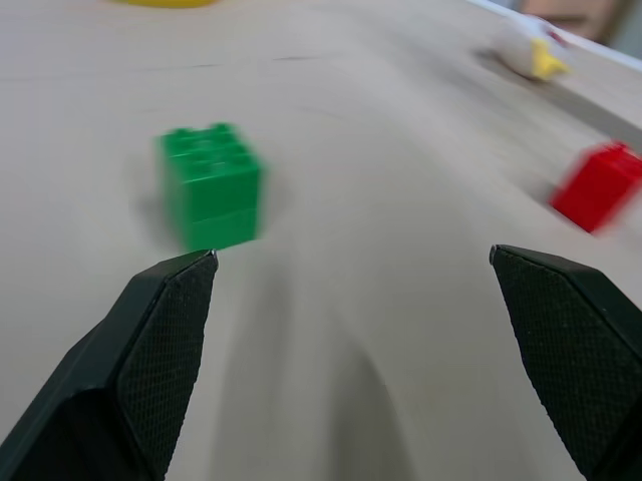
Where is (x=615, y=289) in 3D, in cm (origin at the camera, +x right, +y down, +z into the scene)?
(5.2, 0.9, 6.9)

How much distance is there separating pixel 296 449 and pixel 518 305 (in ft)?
0.242

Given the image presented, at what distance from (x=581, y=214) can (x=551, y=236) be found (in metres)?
0.025

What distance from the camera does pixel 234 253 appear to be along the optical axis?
17.1 cm

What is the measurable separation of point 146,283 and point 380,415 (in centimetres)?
8.7

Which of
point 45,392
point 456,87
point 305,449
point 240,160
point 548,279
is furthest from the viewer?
point 456,87

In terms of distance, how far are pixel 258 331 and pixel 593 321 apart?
0.343 feet

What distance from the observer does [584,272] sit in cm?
7.4

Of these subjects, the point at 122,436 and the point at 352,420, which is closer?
the point at 122,436

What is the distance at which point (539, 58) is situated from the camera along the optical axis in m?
0.378

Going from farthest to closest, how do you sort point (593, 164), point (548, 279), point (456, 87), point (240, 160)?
point (456, 87), point (593, 164), point (240, 160), point (548, 279)

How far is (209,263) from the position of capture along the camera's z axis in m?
0.094

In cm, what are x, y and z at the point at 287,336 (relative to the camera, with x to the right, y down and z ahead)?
(-1.3, 3.5, 14.2)

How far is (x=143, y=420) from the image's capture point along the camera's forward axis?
0.061 meters

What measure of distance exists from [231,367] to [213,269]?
4.8 cm

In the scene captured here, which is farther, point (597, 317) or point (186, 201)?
point (186, 201)

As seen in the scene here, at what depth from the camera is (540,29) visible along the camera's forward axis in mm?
386

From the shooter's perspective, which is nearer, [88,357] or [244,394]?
[88,357]

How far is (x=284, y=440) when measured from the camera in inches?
4.54

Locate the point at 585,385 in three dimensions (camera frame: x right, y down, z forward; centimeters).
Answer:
(4.5, 2.5, 6.6)

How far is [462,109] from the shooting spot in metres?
0.325

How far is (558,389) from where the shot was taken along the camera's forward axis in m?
0.074

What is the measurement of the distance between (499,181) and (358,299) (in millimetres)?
144
